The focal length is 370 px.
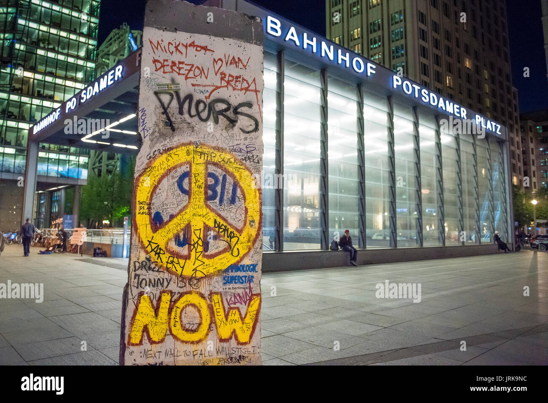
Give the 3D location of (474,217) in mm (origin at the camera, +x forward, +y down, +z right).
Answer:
(26797, 1117, 14352)

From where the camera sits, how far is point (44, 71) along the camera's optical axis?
186ft

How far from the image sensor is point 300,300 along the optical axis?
8.26 metres

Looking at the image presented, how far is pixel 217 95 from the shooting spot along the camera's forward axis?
3.86m

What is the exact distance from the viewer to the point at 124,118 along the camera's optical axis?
19.8 meters

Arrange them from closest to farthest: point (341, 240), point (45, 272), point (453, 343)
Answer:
point (453, 343) < point (45, 272) < point (341, 240)

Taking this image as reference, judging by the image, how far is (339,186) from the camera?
17375 millimetres

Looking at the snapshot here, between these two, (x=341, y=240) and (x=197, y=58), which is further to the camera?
(x=341, y=240)

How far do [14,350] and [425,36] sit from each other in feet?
223

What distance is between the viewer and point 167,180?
3625 millimetres

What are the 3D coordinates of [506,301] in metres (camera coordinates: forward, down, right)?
(8.22, 2.20, 5.11)

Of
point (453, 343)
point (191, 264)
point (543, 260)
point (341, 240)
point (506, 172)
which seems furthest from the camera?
point (506, 172)

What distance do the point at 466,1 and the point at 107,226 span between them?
76.3 m

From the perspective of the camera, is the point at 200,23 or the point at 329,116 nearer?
the point at 200,23

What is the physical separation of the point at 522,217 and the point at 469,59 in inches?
1199

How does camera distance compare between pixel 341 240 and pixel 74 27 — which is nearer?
pixel 341 240

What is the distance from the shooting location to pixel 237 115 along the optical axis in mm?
3906

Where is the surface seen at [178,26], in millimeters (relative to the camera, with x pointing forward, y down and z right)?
(3779, -1771, -964)

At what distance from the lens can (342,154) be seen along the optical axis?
17.7 metres

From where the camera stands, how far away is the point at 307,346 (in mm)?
4973

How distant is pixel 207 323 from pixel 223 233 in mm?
861

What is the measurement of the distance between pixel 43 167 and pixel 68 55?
20.9 meters

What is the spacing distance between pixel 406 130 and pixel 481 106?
191 ft
